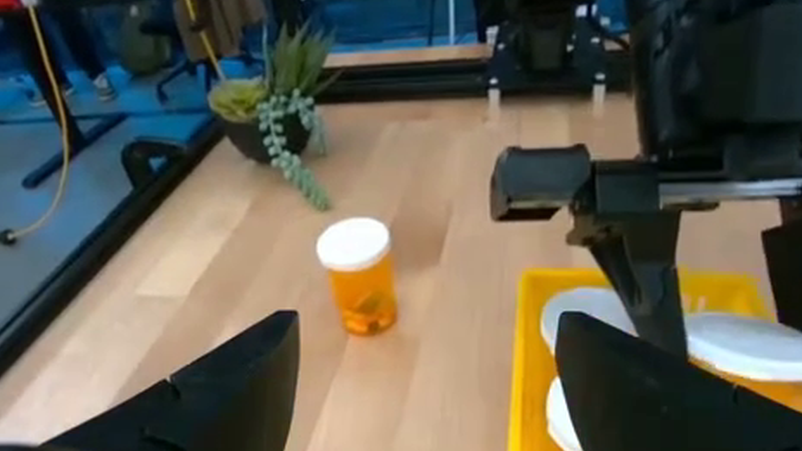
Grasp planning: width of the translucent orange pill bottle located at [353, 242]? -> 1.6 inches
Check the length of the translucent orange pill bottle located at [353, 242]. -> 3.0 inches
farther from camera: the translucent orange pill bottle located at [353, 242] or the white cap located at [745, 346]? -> the translucent orange pill bottle
